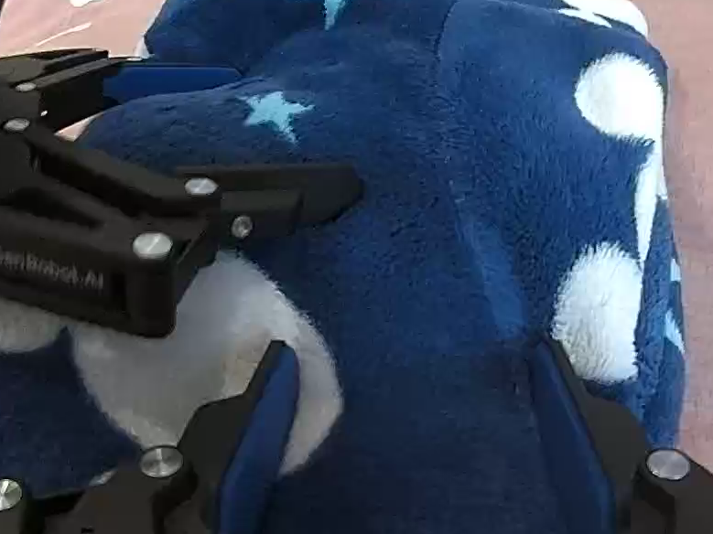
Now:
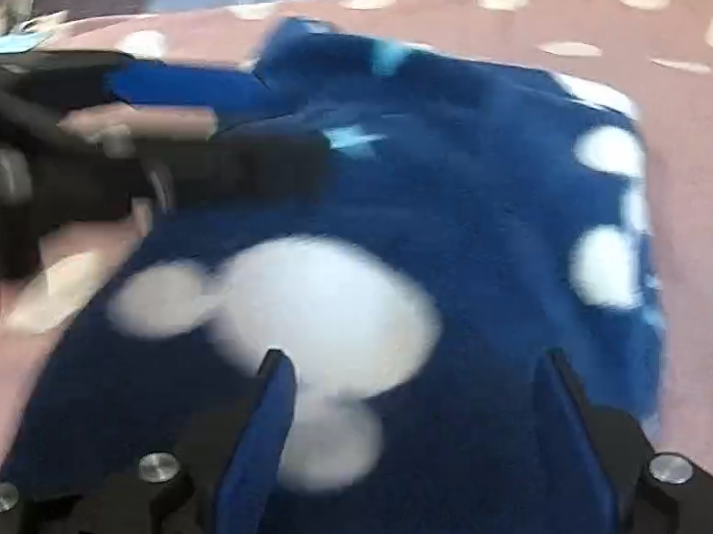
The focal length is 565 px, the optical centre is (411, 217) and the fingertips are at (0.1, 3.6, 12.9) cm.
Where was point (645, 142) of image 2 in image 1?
[657, 61]
